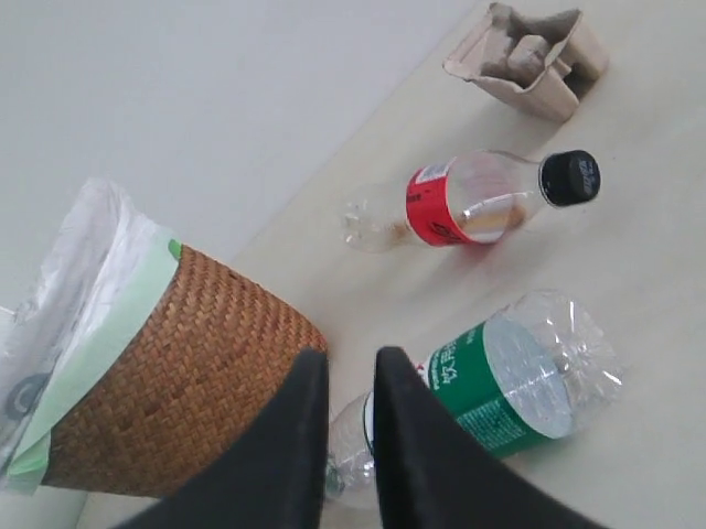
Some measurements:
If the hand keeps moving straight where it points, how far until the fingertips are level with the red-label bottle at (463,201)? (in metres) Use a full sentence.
The along-axis distance from the fingertips to the red-label bottle at (463,201) works out to 0.245 m.
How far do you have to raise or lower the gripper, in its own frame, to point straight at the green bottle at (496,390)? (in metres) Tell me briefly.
It's 0.082 m down.
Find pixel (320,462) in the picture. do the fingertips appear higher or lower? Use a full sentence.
In the picture, the fingertips appear higher than pixel (320,462).
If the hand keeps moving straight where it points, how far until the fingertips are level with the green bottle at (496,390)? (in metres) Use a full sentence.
The along-axis distance from the fingertips to the green bottle at (496,390) works out to 0.112 m.
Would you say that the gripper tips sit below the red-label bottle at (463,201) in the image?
Yes.
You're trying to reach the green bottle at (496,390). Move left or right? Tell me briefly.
The green bottle at (496,390) lies to the gripper's right.
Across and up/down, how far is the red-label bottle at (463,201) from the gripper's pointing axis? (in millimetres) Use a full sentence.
It's 78 mm right and 28 mm down in the gripper's frame.
